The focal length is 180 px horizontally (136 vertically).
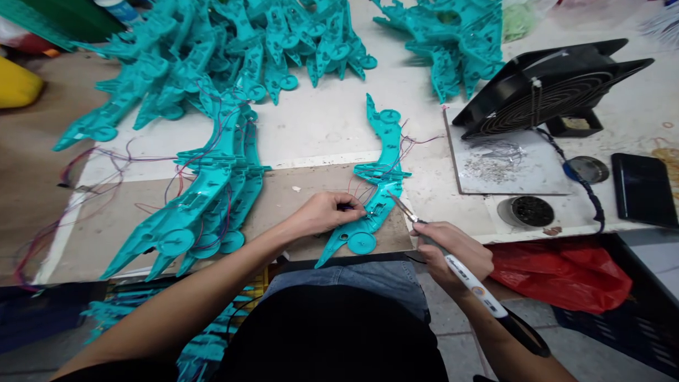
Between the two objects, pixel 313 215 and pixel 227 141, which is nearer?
pixel 313 215

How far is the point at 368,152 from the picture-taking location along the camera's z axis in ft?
1.123

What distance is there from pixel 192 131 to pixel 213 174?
21.2 centimetres

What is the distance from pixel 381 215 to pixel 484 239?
0.173 metres

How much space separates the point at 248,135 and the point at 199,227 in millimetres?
232

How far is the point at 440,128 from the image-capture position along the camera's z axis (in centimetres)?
34.7

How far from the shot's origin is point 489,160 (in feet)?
1.012

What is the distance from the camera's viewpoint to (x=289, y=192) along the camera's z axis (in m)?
0.325

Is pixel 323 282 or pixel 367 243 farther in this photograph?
pixel 323 282

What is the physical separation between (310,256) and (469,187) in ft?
1.003

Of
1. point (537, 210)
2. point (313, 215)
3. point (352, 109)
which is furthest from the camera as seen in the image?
point (352, 109)

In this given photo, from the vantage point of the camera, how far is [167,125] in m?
0.391

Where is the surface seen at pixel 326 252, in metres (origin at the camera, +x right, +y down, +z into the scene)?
(-0.018, 0.120, 0.268)

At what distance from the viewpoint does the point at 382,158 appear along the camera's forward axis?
0.320 metres

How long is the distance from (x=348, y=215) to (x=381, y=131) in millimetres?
229

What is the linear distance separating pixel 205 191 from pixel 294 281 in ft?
0.944

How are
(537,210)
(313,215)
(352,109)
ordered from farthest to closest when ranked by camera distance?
(352,109), (537,210), (313,215)

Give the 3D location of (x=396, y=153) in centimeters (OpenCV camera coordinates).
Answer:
(10.6, -9.1, 32.3)

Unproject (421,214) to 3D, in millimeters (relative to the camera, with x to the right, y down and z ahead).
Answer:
(140, 52, 296)

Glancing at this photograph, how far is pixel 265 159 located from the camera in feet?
1.157

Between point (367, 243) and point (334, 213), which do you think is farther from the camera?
point (367, 243)

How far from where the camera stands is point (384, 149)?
0.325 meters

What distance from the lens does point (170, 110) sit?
39.0cm
